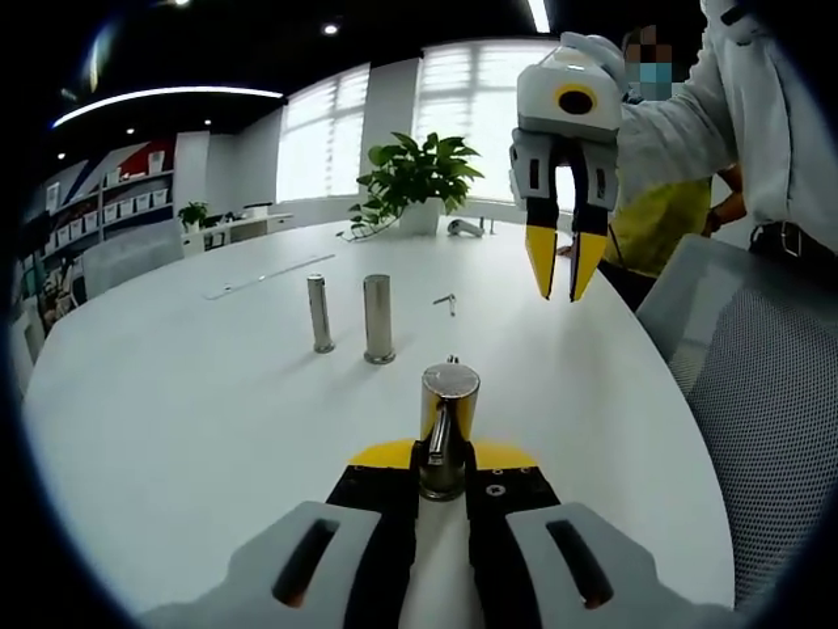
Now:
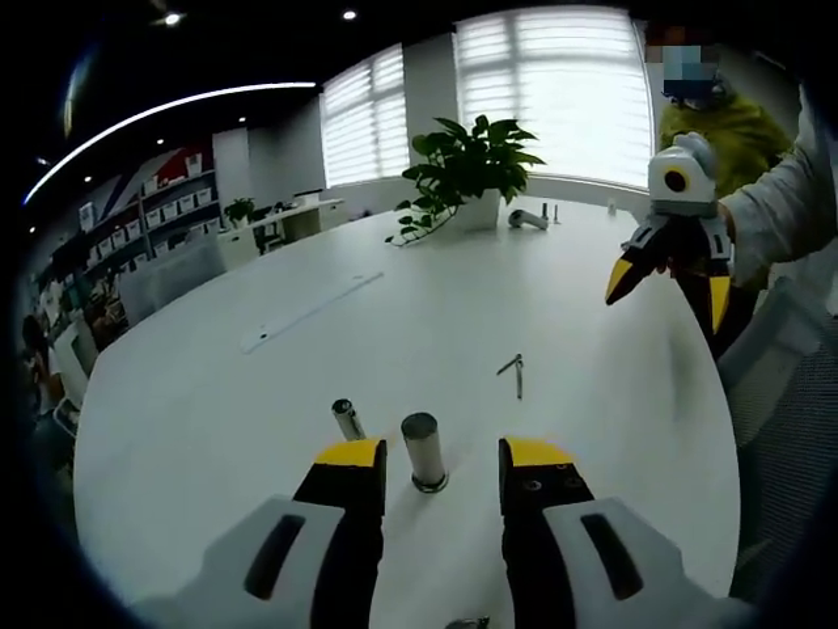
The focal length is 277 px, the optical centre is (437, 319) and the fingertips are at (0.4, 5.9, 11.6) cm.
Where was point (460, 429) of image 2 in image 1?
[404, 330]
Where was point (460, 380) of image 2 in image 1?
[403, 307]
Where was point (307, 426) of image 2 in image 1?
[263, 349]
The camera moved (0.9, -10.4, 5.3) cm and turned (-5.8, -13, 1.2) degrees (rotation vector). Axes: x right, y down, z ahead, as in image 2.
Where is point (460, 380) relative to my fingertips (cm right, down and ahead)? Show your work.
In image 1: (403, 307)
Lens distortion: small
Without the rotation = (403, 307) rotated by (5.8, 13, -1.2) degrees = (466, 279)
Shift in y = 279 - 380 = -101 px
Pixels from centre = 279 - 319 = -40 px
Depth = (focal length · move down - pixels from centre · move ahead) / shift = (277 · (-10.4) - (-40) · 5.3) / (-101) = (-2880.8 - (-212)) / (-101) = -2668.8 / (-101) = 26.4 cm
Right of the camera = (x - centre x) · depth / focal length = (460 - 437) · 26.4 / 277 = 2.2 cm
Down from the camera = (y - centre y) · depth / focal length = (380 - 319) · 26.4 / 277 = 5.8 cm
Offset = (right, down, depth) - fingertips = (2.2, 5.8, 26.4) - (0.4, 5.9, 11.6) = (1.8, -0.1, 14.8) cm
If I closed now, would that point be between the fingertips? no
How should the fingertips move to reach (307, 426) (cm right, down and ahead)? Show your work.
In image 1: (263, 349)
Lens distortion: too large to triangulate
Depth ≈ 21.4 cm
Right of the camera ≈ -11.7 cm
Down from the camera ≈ 9.5 cm
Offset = (right, down, depth) - fingertips = (-11.7, 9.5, 21.4) - (0.4, 5.9, 11.6) = (-12.1, 3.6, 9.8) cm
If I closed now, would that point be between the fingertips? no
